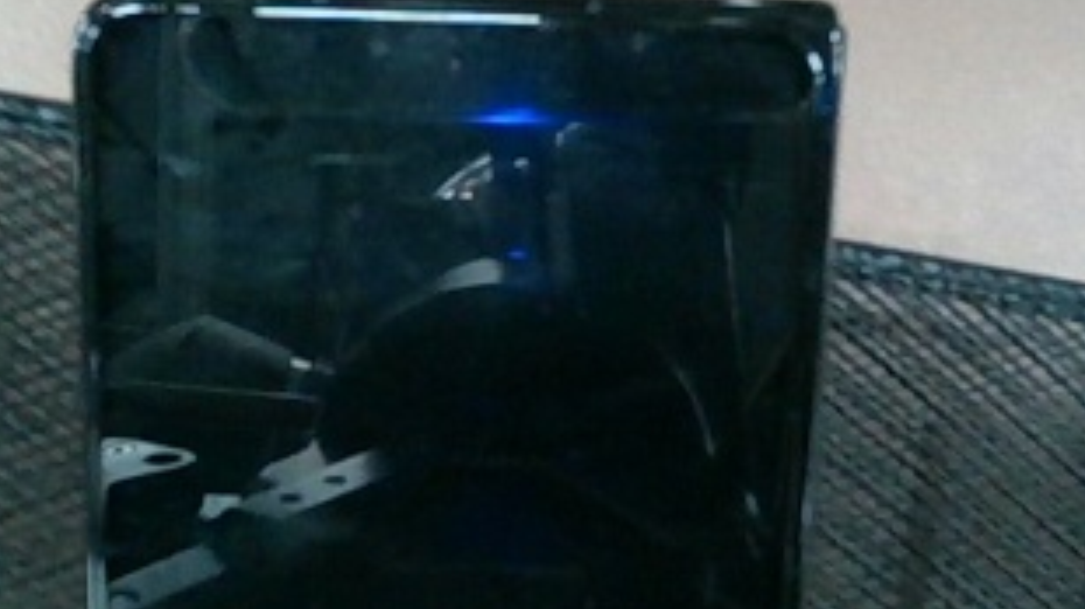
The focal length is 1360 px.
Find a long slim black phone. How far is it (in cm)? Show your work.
Position in the image: (453, 267)
Endpoints: (97, 541), (796, 555)
Apparent size = sqrt((796 - 97)^2 + (555 - 541)^2) = 699 px
True size ≈ 7.4 cm
Distance = focal length * true size / apparent size = 1360 * 7.4 / 699 = 14.4 cm
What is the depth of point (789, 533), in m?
0.137
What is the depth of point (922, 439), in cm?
25.5
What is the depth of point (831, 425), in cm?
25.2
